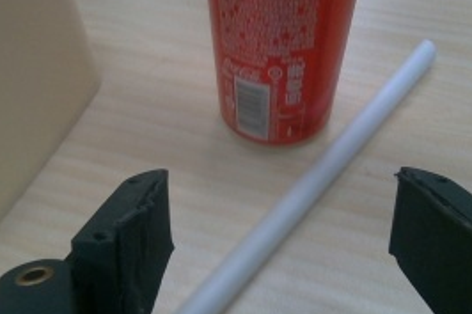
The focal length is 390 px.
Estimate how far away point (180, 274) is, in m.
0.154
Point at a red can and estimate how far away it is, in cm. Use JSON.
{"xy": [283, 38], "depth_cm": 13.2}
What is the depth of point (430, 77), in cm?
21.4
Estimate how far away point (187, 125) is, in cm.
19.7
